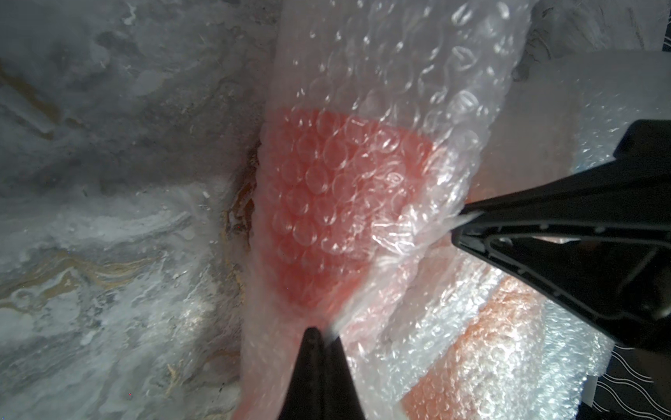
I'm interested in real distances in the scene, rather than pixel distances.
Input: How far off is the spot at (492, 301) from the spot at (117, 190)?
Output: 21.8 centimetres or so.
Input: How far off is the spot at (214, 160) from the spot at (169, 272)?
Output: 6.2 centimetres or so.
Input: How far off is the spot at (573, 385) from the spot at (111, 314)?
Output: 33.7 centimetres or so.
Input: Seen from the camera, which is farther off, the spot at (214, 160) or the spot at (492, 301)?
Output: The farther one is the spot at (492, 301).
